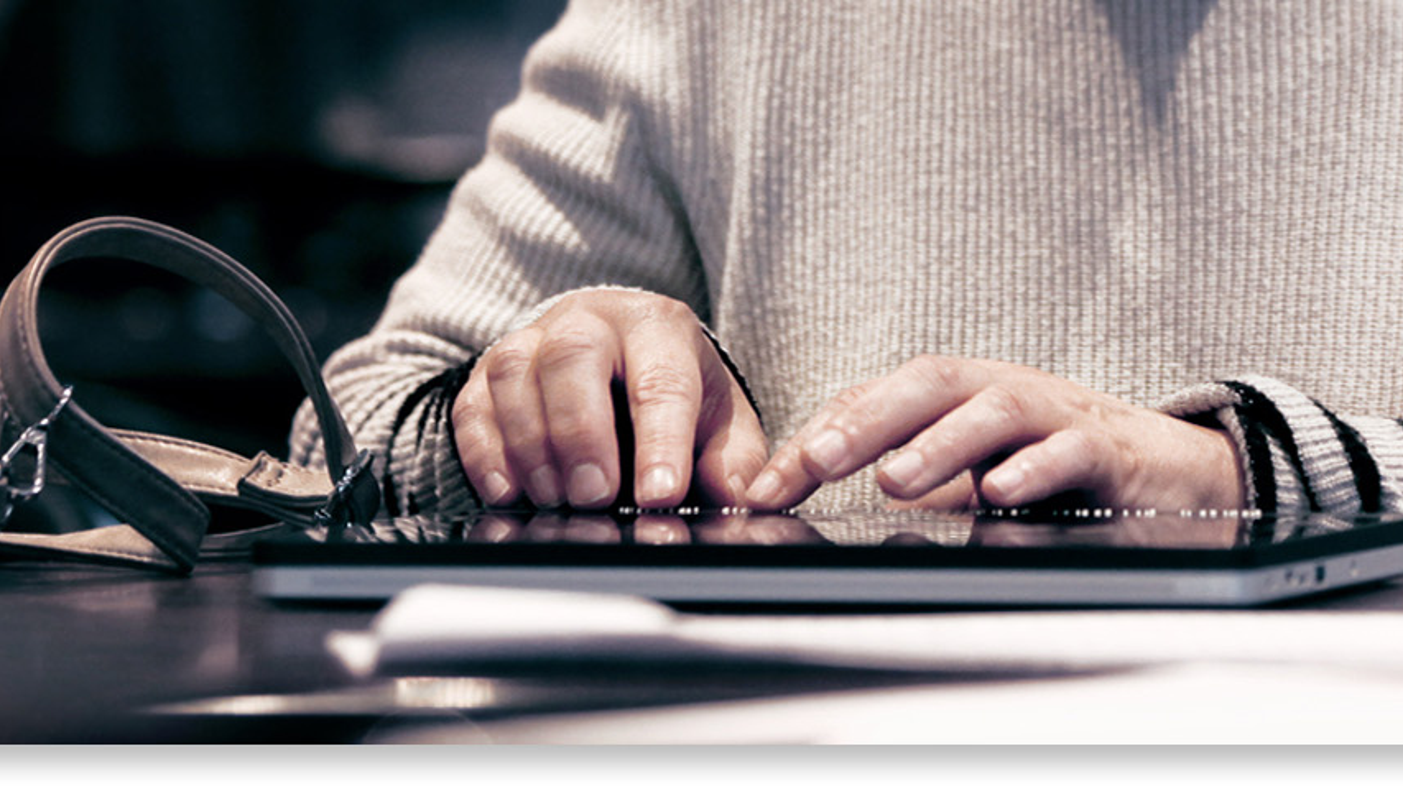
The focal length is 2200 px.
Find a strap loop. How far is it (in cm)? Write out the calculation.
Location: (114, 456)
Opposite edges: (7, 301), (361, 518)
Size in pixels = √((361 - 7)² + (518 - 301)²) = 415 px
Actual size ≈ 12.2 cm
Depth = focal length · actual size / size in pixels = 2200 · 12.2 / 415 = 64.7 cm
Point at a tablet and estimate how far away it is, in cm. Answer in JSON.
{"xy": [849, 559], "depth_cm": 54.1}
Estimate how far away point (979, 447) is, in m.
0.766
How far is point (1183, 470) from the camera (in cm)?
80.7
